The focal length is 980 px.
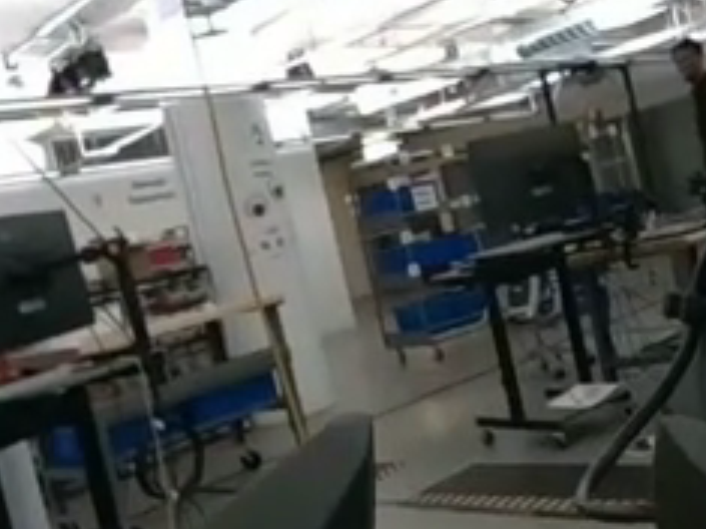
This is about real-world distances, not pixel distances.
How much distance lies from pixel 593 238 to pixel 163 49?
2.647 m

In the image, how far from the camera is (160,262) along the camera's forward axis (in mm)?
5502

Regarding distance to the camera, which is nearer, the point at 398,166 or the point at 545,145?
the point at 545,145

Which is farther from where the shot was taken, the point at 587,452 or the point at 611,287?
the point at 611,287

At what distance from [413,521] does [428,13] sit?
3.089 m

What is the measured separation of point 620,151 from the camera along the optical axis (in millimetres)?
5389

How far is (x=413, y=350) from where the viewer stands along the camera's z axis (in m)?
6.000

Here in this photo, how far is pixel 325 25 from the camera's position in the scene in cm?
568.5

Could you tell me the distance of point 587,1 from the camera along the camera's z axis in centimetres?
545.8

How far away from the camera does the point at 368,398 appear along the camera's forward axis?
228.94 inches

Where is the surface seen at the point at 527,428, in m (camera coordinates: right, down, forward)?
(0.840, 0.786, 4.606)

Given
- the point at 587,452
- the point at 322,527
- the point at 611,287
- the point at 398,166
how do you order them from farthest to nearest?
the point at 398,166, the point at 611,287, the point at 587,452, the point at 322,527

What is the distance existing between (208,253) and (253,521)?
5.489 meters

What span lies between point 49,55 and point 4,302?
10.097 feet

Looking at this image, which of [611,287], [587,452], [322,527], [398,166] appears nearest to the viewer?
[322,527]

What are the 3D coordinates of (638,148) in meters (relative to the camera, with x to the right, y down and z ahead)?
(1.591, -0.642, 5.319)

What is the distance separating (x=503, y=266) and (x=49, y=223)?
2.058m

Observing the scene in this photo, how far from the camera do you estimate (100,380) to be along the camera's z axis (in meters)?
3.264

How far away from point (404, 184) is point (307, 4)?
1.183 metres

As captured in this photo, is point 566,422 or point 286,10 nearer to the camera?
point 566,422

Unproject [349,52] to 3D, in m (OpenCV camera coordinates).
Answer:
(-0.007, -1.236, 5.741)

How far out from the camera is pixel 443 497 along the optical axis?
4.018m

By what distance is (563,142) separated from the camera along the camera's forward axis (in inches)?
174.82
